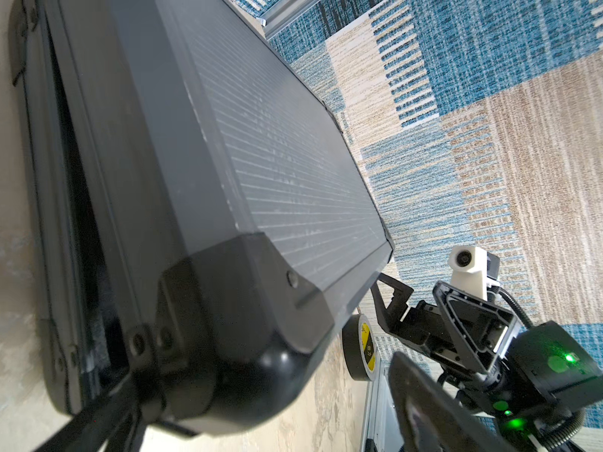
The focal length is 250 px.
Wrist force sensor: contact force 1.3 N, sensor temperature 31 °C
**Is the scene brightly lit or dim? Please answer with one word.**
Bright

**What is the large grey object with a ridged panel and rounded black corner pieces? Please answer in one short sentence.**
It is a hard-sided carrying case.

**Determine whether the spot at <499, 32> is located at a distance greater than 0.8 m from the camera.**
no

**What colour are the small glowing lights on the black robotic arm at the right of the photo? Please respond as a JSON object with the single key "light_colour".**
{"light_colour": "green"}

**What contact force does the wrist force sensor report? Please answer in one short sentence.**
The wrist force sensor reports a contact force of 1.3 N.

